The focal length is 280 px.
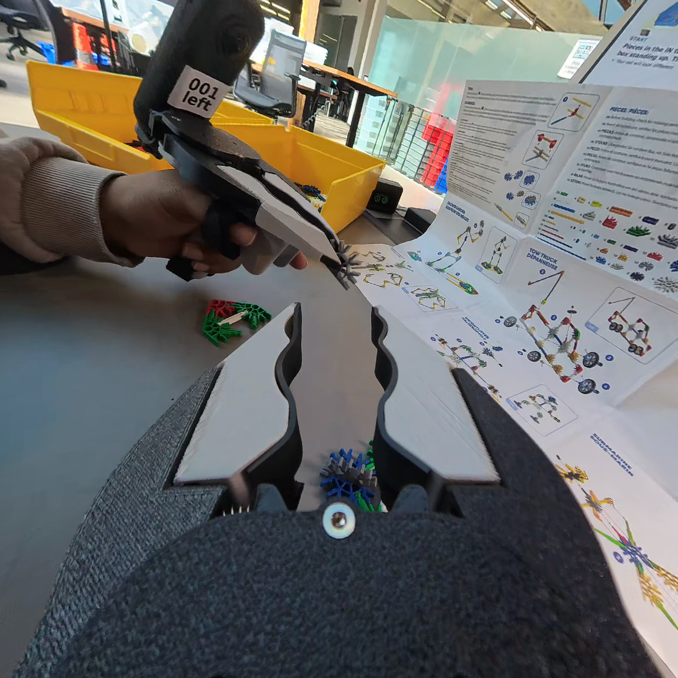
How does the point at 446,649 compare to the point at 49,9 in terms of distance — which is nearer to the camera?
the point at 446,649

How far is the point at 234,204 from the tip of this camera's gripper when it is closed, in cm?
10.6

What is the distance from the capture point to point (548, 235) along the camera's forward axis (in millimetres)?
337

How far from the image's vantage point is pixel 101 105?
46.7 centimetres

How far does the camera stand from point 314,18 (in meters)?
3.965

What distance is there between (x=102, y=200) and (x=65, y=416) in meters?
0.161

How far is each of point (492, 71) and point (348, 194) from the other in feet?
15.737

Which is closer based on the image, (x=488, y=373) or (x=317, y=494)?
(x=317, y=494)

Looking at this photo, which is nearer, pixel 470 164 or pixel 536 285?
pixel 536 285

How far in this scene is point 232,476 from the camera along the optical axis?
0.063 m

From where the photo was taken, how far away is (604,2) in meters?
2.667

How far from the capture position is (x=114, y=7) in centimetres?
176.1

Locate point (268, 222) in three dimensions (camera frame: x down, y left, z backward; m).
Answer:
(-0.077, 0.046, -0.188)

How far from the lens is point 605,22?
2697 millimetres

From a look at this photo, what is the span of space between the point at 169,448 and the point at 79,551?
0.072ft

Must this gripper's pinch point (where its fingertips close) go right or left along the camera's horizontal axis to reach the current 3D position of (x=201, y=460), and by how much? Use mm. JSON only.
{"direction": "left", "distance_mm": 32}

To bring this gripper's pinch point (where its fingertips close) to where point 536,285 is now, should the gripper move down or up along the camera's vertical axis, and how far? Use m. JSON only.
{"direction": "up", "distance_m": 0.055}

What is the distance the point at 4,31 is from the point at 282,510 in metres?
7.007

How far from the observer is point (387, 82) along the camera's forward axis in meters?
4.870

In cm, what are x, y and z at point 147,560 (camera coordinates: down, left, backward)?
(3.8, 3.3, -4.9)

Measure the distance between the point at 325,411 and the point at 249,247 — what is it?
0.456 ft

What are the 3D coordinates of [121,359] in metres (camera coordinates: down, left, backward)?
(0.015, 0.161, -0.211)

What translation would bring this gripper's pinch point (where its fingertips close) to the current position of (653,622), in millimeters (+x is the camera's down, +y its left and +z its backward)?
(189, -193, -23)

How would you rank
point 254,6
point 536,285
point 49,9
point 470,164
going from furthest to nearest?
point 49,9 → point 470,164 → point 536,285 → point 254,6

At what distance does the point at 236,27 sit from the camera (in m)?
0.176

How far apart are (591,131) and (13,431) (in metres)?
0.526

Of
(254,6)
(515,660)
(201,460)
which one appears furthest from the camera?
(254,6)
